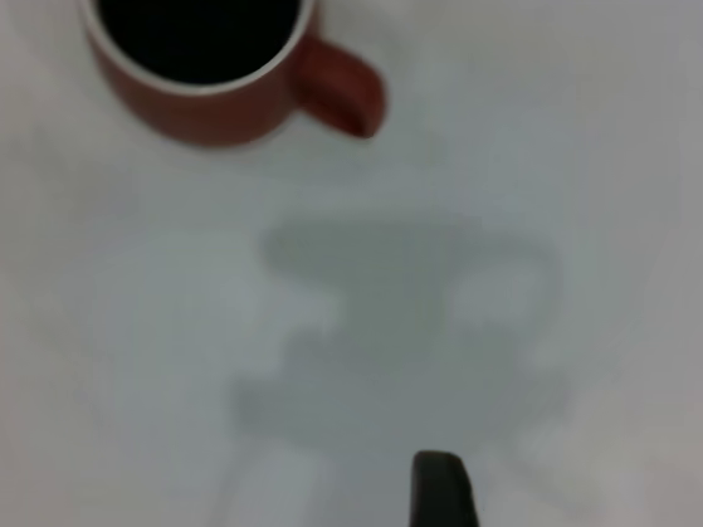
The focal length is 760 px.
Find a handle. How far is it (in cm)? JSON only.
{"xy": [337, 87], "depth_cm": 30.2}
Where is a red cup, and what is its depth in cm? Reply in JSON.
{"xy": [312, 76], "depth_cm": 30.1}
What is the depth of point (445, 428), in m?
0.36
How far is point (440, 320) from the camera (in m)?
0.36
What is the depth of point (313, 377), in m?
0.36
